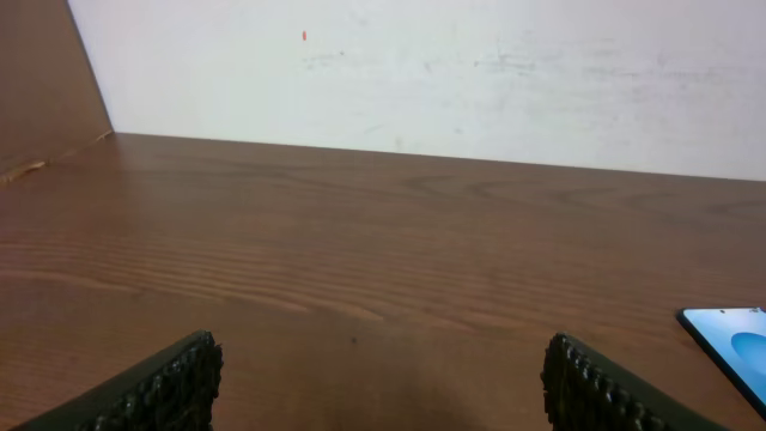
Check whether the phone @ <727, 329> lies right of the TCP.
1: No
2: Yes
2
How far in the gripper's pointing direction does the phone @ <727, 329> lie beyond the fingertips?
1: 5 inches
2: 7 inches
2
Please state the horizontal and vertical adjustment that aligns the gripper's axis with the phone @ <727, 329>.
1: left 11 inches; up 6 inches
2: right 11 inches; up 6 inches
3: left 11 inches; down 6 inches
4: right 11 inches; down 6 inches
4
